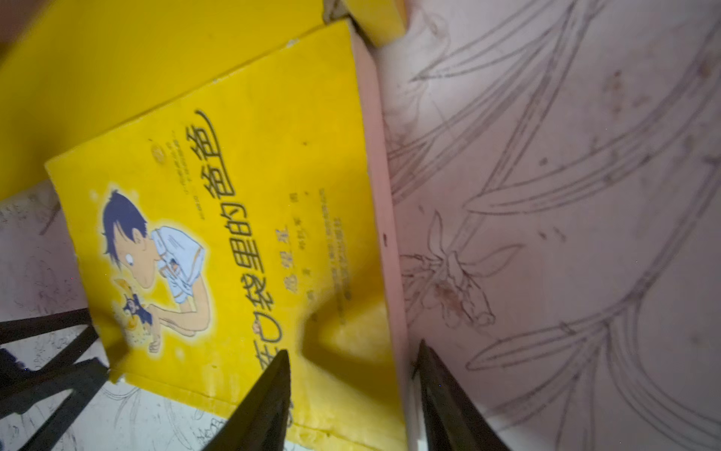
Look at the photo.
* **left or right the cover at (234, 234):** left
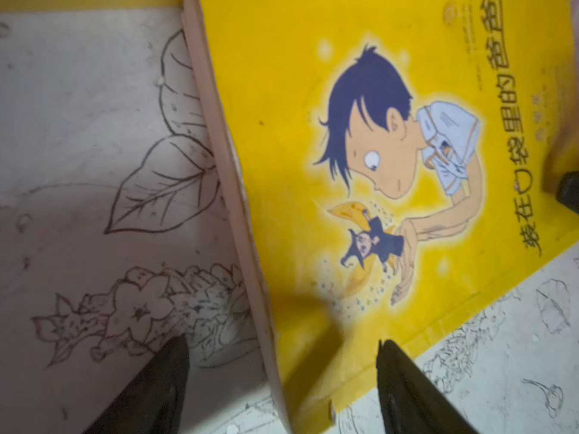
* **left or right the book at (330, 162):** right
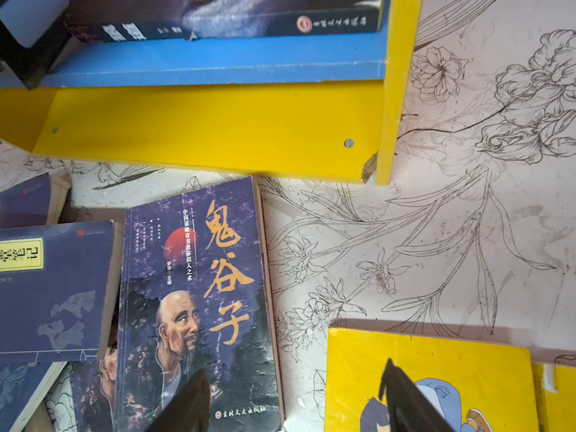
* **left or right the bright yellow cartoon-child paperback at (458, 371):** right
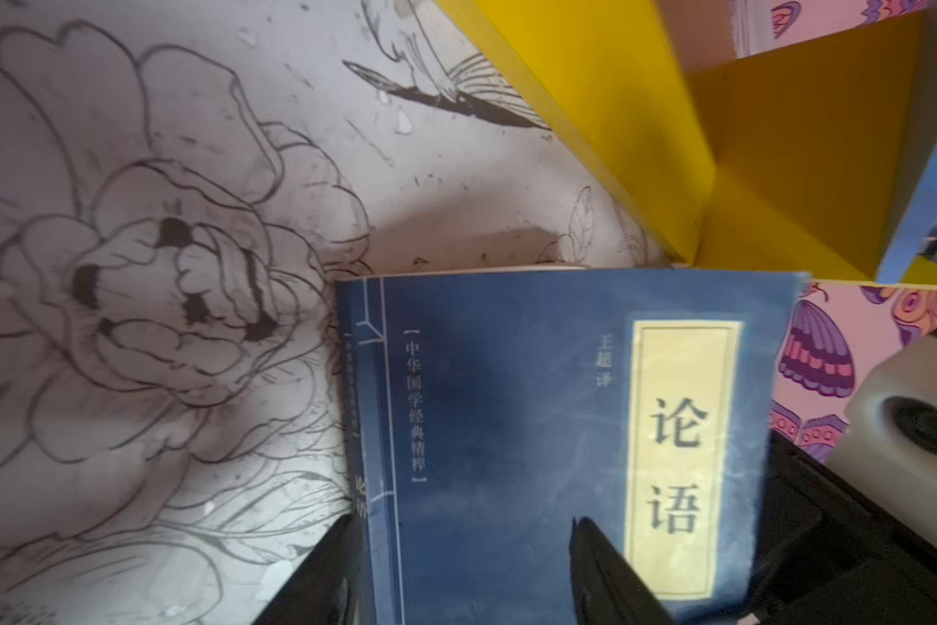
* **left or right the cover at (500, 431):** right
